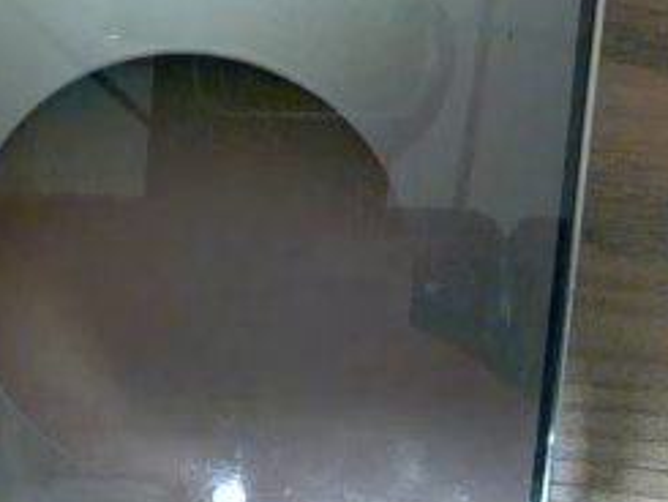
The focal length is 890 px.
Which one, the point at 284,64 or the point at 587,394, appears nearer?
the point at 284,64

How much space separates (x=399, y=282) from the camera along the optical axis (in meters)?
0.09

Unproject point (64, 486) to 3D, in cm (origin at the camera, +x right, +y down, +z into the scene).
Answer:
(-3.0, 2.6, 9.5)

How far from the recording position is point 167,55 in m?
0.09

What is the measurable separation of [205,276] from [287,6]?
0.092ft

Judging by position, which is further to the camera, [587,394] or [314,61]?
[587,394]

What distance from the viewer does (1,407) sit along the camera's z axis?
0.09 metres

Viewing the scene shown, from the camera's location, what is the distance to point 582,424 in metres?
0.11

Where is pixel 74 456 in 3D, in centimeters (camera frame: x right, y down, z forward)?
(-2.9, 2.3, 9.4)

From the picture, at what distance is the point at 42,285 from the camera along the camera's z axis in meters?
0.09

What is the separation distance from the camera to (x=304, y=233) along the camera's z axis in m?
0.09

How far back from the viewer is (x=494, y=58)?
9.0cm

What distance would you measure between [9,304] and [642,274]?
0.230 ft

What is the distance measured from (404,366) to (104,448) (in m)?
0.03

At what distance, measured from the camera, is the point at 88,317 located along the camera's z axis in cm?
9.1
